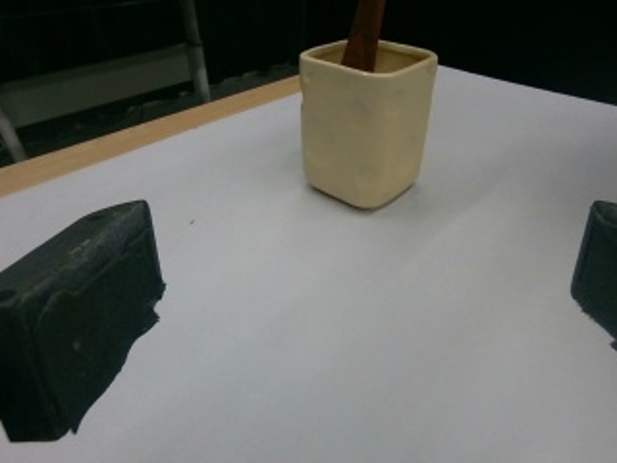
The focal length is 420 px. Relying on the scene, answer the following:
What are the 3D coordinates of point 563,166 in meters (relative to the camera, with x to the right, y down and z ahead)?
(0.248, -0.063, 0.388)

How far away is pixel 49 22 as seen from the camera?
164.1 centimetres

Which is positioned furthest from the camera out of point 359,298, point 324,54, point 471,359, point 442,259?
point 324,54

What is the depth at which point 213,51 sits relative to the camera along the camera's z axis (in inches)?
87.99

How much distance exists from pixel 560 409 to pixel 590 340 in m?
0.056

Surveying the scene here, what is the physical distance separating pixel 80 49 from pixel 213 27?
0.683 metres

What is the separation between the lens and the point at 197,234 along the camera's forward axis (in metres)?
0.318

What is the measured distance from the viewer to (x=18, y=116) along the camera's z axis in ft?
4.931

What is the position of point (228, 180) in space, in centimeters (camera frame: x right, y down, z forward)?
(-7.1, -4.6, 38.1)

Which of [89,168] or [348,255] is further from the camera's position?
[89,168]

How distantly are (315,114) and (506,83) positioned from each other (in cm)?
40.2

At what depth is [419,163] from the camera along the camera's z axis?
34.6cm

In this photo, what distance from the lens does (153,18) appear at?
1.767m

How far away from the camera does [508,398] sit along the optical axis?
20.5cm

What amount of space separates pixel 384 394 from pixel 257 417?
64 mm

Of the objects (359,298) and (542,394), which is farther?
(359,298)

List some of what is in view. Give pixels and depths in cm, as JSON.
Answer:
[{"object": "cup", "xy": [367, 120], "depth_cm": 28.5}, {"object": "handle", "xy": [365, 33], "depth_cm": 30.5}]

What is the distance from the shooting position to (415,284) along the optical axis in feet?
0.890
